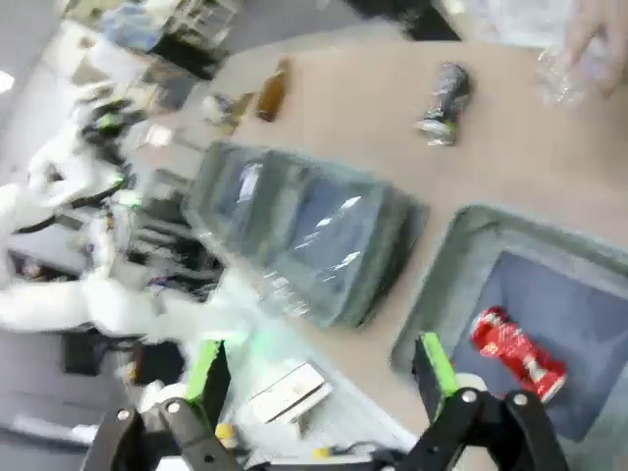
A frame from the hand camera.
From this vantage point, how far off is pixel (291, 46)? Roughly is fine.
The depth is 110 inches.
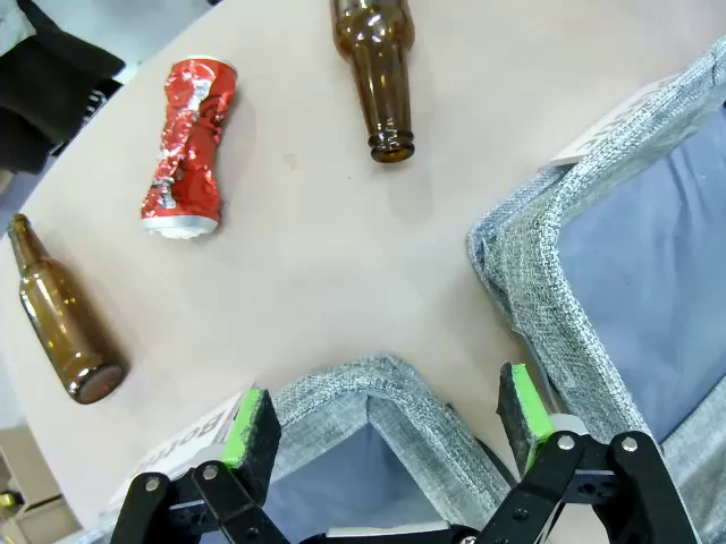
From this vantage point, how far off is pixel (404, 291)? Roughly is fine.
The depth is 10 inches.
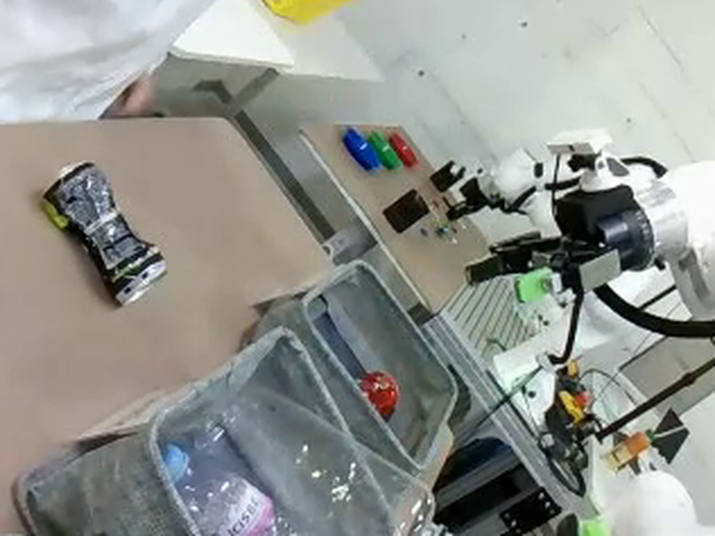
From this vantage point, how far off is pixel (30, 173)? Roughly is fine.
The depth is 28 inches.
